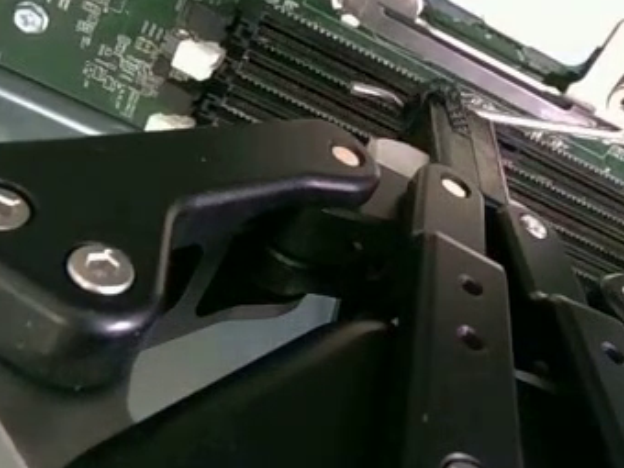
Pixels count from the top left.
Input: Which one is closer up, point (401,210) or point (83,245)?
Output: point (83,245)
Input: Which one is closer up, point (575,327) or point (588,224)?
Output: point (575,327)
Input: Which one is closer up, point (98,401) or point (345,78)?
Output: point (98,401)
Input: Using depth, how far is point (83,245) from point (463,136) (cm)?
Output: around 8.6 centimeters
